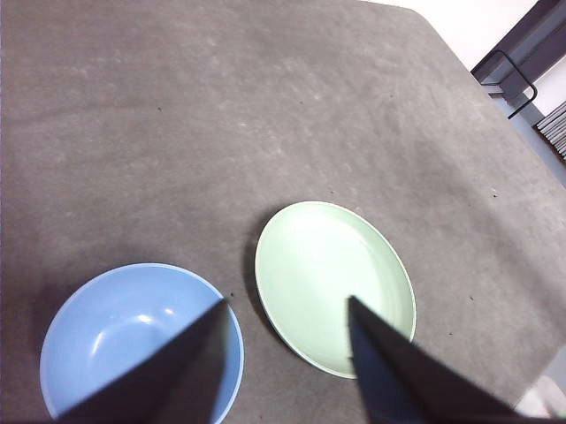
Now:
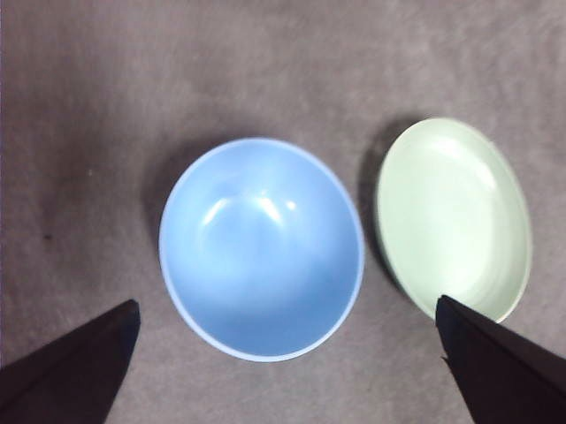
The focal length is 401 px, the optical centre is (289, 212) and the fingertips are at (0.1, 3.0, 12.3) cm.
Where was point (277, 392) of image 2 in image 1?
out of view
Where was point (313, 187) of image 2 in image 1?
[189, 293]
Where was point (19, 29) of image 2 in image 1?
out of view
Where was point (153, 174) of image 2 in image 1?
[42, 323]
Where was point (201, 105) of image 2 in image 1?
[79, 251]
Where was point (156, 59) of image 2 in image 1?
[33, 225]
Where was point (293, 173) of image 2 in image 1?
[167, 286]
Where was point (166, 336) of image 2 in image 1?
out of view
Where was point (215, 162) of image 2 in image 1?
[86, 298]
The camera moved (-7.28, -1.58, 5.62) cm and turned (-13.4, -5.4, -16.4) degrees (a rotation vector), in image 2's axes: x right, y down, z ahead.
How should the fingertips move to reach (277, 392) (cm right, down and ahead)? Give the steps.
Match in image 1: out of view, so can't triangulate
Depth ≈ 28.9 cm
Right of the camera = (x − centre x) × depth ÷ focal length = (277 − 289) × 28.9 ÷ 401 = -0.9 cm
Down from the camera = (y − centre y) × depth ÷ focal length = (392 − 212) × 28.9 ÷ 401 = 13.0 cm
From the fingertips = (right, down, depth) − fingertips = (-0.9, 13.0, 28.9) − (0.1, 3.0, 12.3) = (-1.0, 10.0, 16.6) cm
Between the fingers? no
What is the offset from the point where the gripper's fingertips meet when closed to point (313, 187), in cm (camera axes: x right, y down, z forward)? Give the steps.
Match in image 1: (189, 293)
Lens distortion: small
Without the rotation = (189, 293) rotated by (13.4, 5.4, 16.4) degrees = (224, 174)
Disparity in x = 224 − 313 = -89 px
Pixels from centre = 224 − 289 = -65 px
Depth = (focal length × move right − pixels from centre × move ahead) ÷ disparity = (401 × (-7.28) − (-65) × 5.62) ÷ (-89) = (-2919.28 − (-365.3)) ÷ (-89) = -2553.98 ÷ (-89) = 28.7 cm
Right of the camera = (x − centre x) × depth ÷ focal length = (313 − 289) × 28.7 ÷ 401 = 1.7 cm
Down from the camera = (y − centre y) × depth ÷ focal length = (187 − 212) × 28.7 ÷ 401 = -1.8 cm
From the fingertips = (right, down, depth) − fingertips = (1.7, -1.8, 28.7) − (0.1, 3.0, 12.3) = (1.6, -4.8, 16.4) cm
Between the fingers? no
